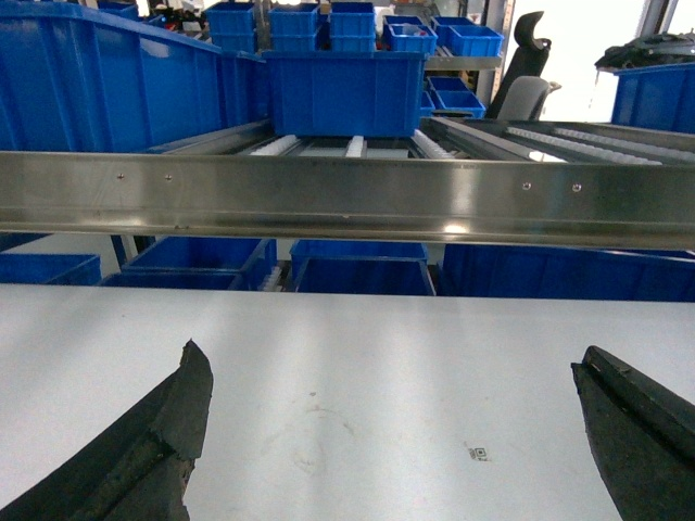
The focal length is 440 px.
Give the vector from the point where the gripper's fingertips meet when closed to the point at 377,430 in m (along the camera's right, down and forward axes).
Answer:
(0.010, 0.121, 0.294)

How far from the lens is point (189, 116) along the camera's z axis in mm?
756

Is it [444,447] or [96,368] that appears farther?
[96,368]

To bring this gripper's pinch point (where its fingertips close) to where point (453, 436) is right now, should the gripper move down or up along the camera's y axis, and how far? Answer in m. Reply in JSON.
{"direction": "down", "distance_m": 0.126}

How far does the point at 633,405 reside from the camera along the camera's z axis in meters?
0.081

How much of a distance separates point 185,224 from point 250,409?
0.816 feet

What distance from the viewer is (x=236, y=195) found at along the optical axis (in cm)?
51.8

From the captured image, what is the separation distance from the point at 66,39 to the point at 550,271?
835 mm

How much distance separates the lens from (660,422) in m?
0.078

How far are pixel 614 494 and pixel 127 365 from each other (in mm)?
485

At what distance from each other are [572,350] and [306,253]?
0.893 m

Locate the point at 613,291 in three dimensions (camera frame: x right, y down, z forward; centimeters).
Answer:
(51.1, 4.2, 87.1)

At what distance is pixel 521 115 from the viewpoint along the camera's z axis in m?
1.462

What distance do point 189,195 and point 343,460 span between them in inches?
13.57

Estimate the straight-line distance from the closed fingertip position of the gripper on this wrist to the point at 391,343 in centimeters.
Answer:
40.6

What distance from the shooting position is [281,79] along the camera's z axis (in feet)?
3.006

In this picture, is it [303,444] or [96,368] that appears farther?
[96,368]

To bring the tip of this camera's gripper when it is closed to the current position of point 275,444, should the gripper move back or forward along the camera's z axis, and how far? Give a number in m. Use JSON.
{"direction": "forward", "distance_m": 0.279}

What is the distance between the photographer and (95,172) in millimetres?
502

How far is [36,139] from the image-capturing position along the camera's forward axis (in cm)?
51.0

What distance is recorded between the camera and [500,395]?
1.420ft

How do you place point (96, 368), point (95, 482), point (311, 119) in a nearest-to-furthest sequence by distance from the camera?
1. point (95, 482)
2. point (96, 368)
3. point (311, 119)

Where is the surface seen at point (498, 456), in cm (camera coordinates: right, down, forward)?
(12.1, 15.9, 37.2)

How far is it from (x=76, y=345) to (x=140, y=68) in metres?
0.367

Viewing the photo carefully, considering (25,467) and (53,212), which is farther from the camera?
(53,212)

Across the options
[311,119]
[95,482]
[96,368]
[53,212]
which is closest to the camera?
[95,482]

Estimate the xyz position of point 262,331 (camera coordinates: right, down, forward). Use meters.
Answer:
(-0.112, 0.072, 0.518)
